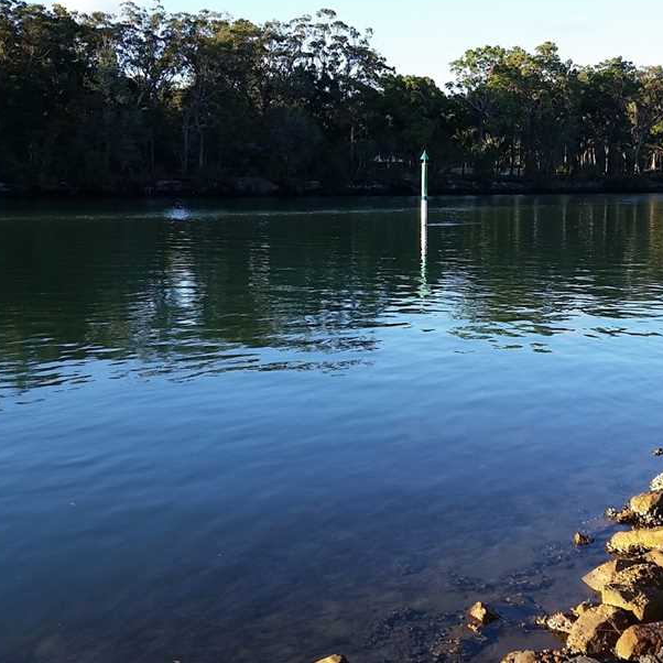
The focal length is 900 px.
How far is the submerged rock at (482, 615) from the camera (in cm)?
943.0
